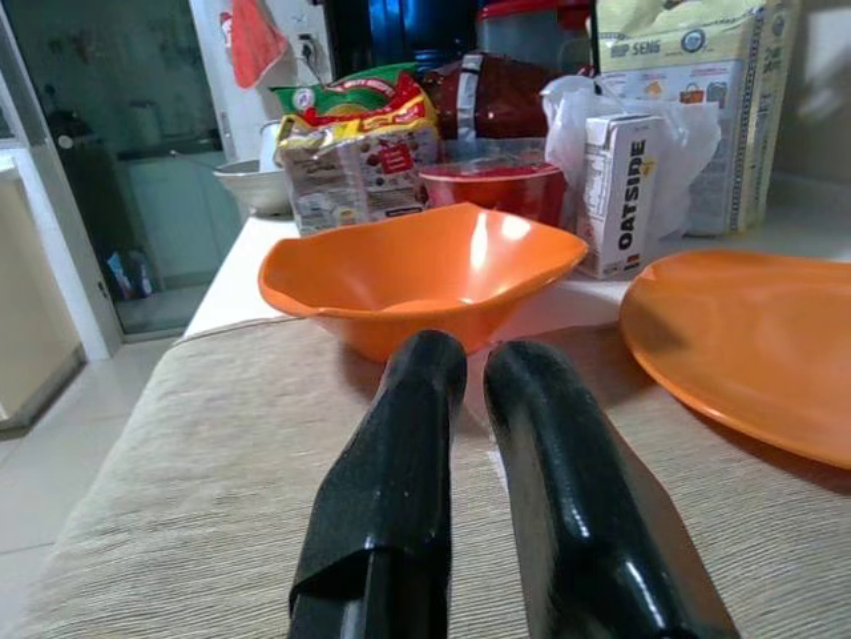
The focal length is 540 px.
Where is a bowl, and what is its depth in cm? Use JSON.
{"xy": [414, 274], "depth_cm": 40.3}
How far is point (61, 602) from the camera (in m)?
0.185
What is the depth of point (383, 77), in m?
0.552
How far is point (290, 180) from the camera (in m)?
0.491
